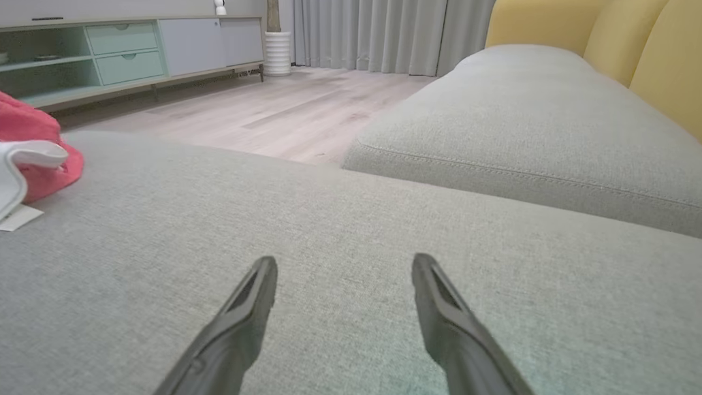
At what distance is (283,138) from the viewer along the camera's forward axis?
1.644m

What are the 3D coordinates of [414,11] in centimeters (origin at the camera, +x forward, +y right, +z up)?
(339.4, 59.3, 174.4)

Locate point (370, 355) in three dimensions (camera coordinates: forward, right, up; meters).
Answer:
(0.124, 0.007, -0.061)

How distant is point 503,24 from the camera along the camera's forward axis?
2453mm

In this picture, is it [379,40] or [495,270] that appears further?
[379,40]

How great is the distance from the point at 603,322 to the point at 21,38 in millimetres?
2309

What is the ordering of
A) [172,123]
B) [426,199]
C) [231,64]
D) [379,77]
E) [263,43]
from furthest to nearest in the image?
[379,77] → [263,43] → [231,64] → [172,123] → [426,199]

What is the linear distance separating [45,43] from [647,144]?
91.55 inches

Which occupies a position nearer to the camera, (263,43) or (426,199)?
(426,199)

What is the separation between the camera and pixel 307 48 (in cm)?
396.0

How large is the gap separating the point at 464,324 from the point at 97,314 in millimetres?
156

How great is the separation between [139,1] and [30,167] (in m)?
2.705

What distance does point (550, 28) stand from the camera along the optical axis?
2.288 metres

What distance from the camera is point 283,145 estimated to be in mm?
1552

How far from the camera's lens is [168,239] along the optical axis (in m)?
0.194

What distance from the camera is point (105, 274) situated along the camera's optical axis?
0.165 meters

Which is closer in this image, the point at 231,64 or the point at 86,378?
the point at 86,378

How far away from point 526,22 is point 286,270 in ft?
9.068

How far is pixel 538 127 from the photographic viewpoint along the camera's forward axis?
1.711 feet

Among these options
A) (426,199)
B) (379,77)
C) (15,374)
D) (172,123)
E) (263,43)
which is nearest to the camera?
(15,374)

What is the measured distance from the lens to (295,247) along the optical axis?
7.44 inches

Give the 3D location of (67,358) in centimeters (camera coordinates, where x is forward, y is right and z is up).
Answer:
(11.9, -11.3, -6.3)
